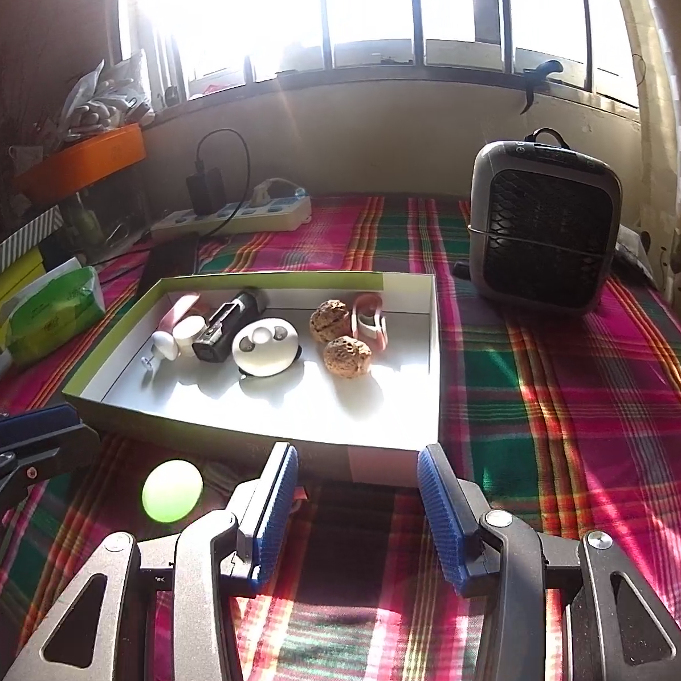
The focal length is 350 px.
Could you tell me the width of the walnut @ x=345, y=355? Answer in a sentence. I'd estimate 1.1 in.
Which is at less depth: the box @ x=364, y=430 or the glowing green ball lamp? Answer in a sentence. The closer one is the glowing green ball lamp.
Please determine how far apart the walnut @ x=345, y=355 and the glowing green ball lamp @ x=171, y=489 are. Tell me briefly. Around 4.7 in, point to point.
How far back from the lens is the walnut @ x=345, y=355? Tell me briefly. 8.0 in.
